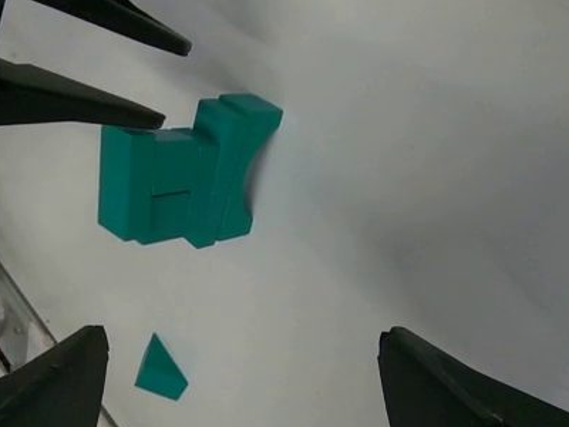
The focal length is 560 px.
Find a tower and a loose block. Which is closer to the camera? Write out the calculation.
Tower: at (179, 178), depth ≈ 26.5 cm
Loose block: at (161, 370), depth ≈ 39.8 cm
Compare the depths: 26.5 < 39.8
Closer: tower
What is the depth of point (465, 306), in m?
0.238
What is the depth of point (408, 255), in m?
0.253
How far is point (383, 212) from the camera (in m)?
0.258
